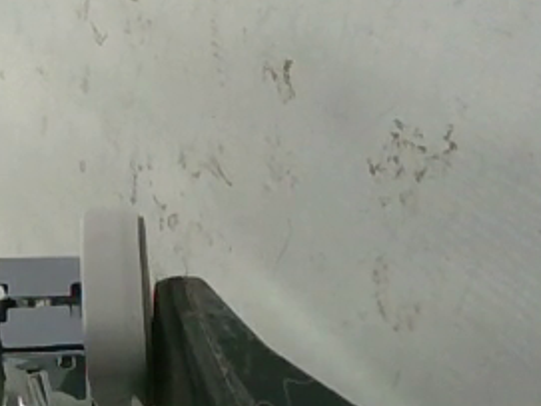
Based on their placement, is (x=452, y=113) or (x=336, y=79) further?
(x=336, y=79)

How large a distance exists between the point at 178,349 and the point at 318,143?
223 millimetres

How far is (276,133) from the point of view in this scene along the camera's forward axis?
0.343m

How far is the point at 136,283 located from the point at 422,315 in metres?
0.180

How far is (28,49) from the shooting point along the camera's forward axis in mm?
536

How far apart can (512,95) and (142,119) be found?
0.698ft

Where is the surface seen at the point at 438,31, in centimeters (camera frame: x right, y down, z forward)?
(4.9, -5.2, 27.5)

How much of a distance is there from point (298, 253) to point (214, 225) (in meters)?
0.058

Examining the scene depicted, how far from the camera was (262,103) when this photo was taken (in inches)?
13.67

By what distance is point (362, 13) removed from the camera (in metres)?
0.298

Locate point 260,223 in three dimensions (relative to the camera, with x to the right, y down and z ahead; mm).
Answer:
(-5, 8, 357)

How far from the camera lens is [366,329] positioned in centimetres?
31.4

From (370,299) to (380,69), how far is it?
78 millimetres

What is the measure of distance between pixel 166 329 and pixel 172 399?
18 mm

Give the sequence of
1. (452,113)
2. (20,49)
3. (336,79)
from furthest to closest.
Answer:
(20,49)
(336,79)
(452,113)

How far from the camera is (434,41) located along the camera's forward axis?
276 millimetres

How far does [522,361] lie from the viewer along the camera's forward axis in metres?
0.264

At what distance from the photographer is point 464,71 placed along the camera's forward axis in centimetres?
26.9

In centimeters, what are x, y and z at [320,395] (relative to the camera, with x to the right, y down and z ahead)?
(0.5, 1.9, 9.1)

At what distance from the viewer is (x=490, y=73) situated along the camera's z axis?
0.860 feet

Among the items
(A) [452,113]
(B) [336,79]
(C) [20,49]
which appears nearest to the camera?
(A) [452,113]
